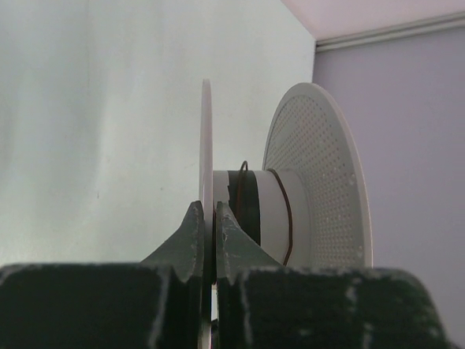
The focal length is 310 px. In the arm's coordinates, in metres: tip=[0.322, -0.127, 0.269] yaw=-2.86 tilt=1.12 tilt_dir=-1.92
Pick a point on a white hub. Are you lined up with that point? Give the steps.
White hub: pixel (271, 208)
Spot straight below the gripper: (16, 175)
Error right in the image ≈ 0.048 m
Error up in the image ≈ -0.010 m
Image right, in the arm's axes = (cos(yaw), sin(yaw)) = (cos(-2.86), sin(-2.86)) = (-0.961, -0.278)
Image up, in the arm's axes = (-sin(yaw), cos(yaw)) = (0.278, -0.961)
Move = error right × image right + error up × image up = 0.048 × (-0.961, -0.278) + (-0.010) × (0.278, -0.961) = (-0.049, -0.004) m
Target = tip + move = (0.322, -0.127) + (-0.049, -0.004) = (0.273, -0.131) m
Distance to move = √((-0.049)² + (-0.004)²) = 0.049 m
Lined up (within 0.02 m)? 0.049 ≥ 0.02, so no
